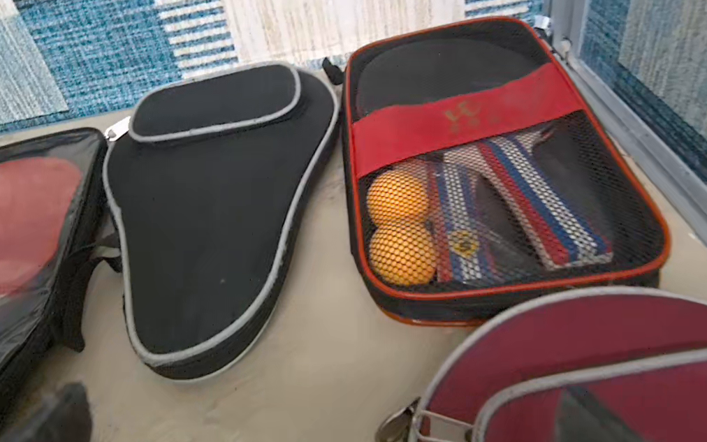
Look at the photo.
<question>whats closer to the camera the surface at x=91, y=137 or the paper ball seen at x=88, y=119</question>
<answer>not visible</answer>
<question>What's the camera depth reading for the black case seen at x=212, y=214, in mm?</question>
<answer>318</answer>
